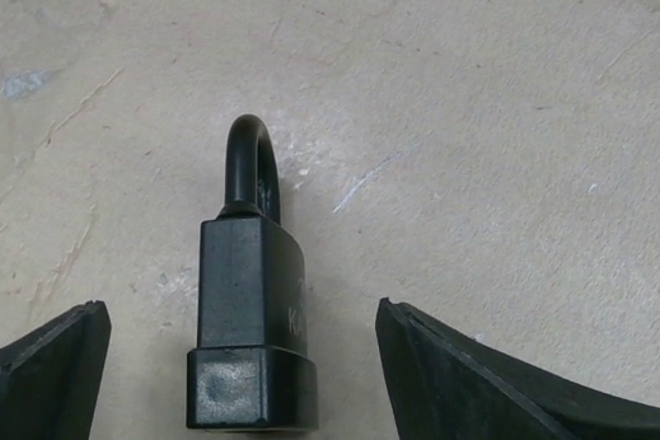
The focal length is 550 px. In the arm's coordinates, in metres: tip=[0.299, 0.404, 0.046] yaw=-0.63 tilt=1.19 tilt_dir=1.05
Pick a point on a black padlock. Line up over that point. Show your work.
Black padlock: pixel (253, 393)
Spot straight below the gripper: (243, 308)
Gap right in the image ~ 0.010 m
Gap up in the image ~ -0.022 m
Image right, in the arm's axes = (cos(yaw), sin(yaw)) = (cos(-0.63), sin(-0.63)) = (0.808, -0.589)
Image up, in the arm's axes = (-sin(yaw), cos(yaw)) = (0.589, 0.808)
Move = gap right * image right + gap up * image up = 0.010 * (0.808, -0.589) + (-0.022) * (0.589, 0.808) = (-0.005, -0.024) m
New position = tip + move = (0.299, 0.404) + (-0.005, -0.024) = (0.294, 0.380) m
Distance to move = sqrt((-0.005)**2 + (-0.024)**2) = 0.025 m
Already lined up (within 0.02 m)? 0.025 >= 0.02, so no
